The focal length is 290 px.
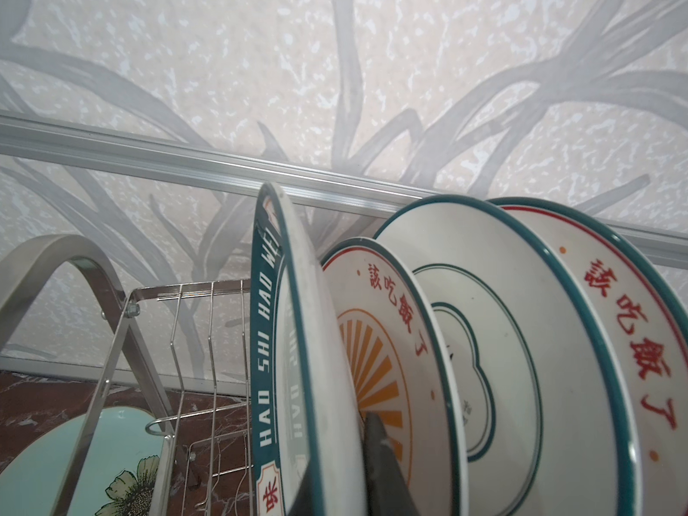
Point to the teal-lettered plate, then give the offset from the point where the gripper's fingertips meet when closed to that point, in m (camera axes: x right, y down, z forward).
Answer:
(304,339), offset (-0.010, -0.032, -0.021)

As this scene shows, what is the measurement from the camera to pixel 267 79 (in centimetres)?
27.8

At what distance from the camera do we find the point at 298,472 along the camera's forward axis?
16.1 cm

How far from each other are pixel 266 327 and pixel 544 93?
1.050ft

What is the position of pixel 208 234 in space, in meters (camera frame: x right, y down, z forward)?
(-0.173, -0.028, 0.375)

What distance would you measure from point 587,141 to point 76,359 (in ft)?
2.665

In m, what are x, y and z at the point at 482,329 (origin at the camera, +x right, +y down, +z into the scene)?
(0.071, 0.034, 0.148)

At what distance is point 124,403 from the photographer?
1.556ft

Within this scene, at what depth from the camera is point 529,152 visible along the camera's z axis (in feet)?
1.008

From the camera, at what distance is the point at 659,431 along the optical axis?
112 mm

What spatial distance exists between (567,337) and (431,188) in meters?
0.254

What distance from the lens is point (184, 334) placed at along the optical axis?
483 millimetres

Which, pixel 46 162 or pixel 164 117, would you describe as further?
pixel 46 162

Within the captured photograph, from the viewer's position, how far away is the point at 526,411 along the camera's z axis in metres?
0.122

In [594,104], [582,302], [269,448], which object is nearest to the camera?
[582,302]

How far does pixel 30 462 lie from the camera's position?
388 millimetres

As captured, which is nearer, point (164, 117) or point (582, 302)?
point (582, 302)

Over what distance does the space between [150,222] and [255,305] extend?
0.260 m
